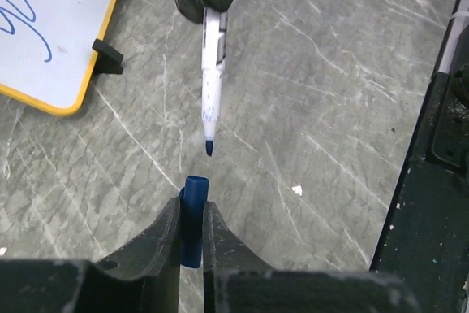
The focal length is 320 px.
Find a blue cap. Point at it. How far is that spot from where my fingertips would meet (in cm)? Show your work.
Where the fingertips would meet: pixel (195, 209), depth ≈ 14.9 cm
Blue cap: pixel (191, 230), depth ≈ 14.3 cm
Forward = object depth − fingertip depth = 14.3 − 14.9 = -0.6 cm
Right of the fingertips ≈ -0.1 cm
Down from the fingertips ≈ 0.9 cm
Distance = √(forward² + right² + down²) = √((-0.6)² + (-0.1)² + 0.9²) = 1.1 cm
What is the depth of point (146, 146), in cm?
29.3
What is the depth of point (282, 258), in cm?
24.3
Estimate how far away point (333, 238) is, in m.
0.25
